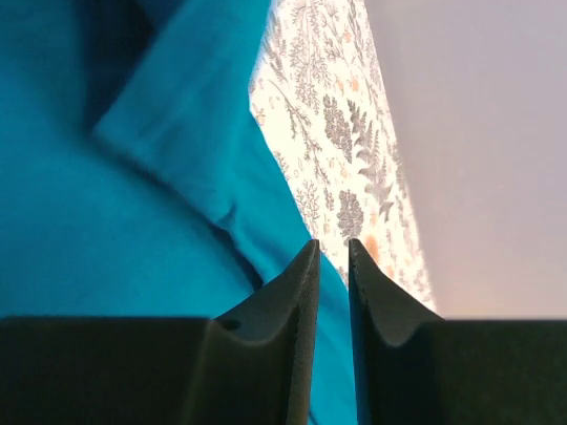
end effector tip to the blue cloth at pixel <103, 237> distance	4.1 in
